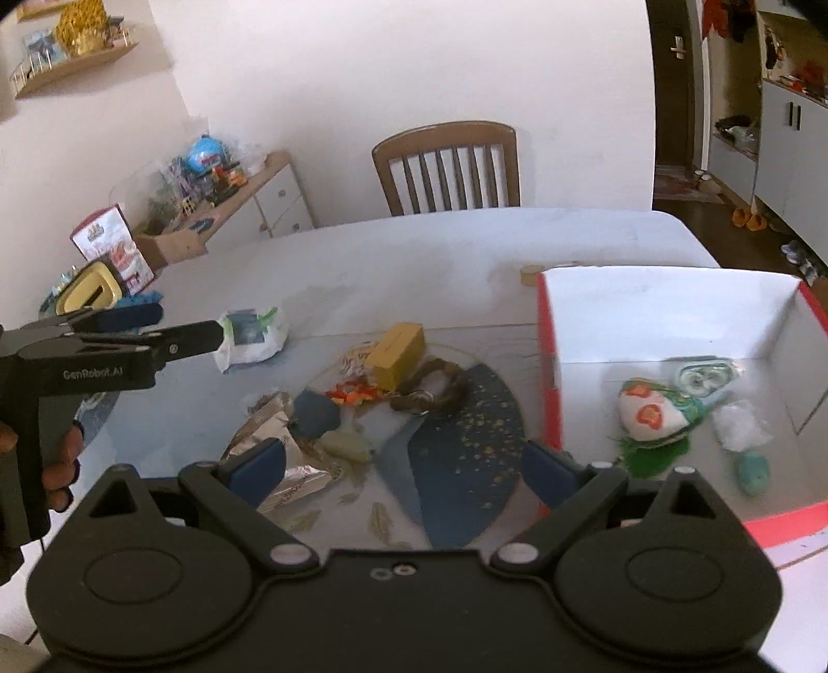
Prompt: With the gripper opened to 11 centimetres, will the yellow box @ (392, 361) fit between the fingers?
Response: yes

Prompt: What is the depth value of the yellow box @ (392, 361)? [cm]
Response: ~36.1 centimetres

